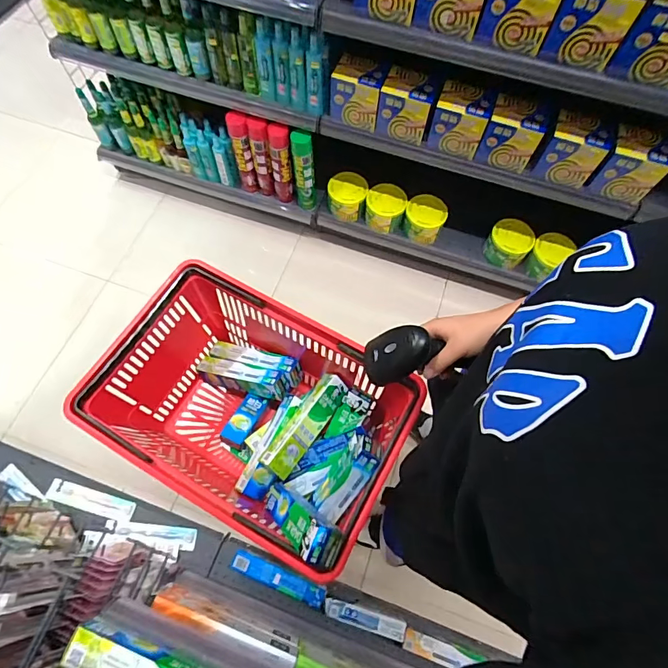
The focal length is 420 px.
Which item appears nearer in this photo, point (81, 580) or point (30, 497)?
point (81, 580)

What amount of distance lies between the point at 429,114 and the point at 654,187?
583 millimetres

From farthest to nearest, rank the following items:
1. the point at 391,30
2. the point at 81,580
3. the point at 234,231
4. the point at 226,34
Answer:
the point at 234,231, the point at 226,34, the point at 391,30, the point at 81,580

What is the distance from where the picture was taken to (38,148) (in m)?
1.825

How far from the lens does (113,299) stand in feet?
4.985

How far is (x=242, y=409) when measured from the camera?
81.1cm

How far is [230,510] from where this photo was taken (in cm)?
58.3

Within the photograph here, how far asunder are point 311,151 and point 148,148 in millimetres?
636

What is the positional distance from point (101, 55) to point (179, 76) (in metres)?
0.251

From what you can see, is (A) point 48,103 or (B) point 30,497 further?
(A) point 48,103

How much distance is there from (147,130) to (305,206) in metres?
0.591

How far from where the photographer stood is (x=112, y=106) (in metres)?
1.388

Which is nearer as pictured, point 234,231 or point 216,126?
point 216,126

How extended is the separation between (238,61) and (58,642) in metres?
1.357

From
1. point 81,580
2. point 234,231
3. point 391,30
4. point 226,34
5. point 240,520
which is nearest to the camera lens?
point 240,520

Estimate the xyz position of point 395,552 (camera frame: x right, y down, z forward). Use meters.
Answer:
(0.093, 0.330, 0.629)

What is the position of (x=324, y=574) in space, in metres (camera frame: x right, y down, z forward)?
(-0.012, 0.312, 0.540)

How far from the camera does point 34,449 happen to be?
1.326m

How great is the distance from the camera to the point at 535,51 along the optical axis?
0.855 m

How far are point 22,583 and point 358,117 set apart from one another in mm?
1249

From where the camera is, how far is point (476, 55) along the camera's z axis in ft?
2.918

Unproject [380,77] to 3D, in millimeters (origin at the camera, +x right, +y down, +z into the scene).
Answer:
(118, -654, 1057)

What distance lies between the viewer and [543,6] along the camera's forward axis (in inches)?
31.07
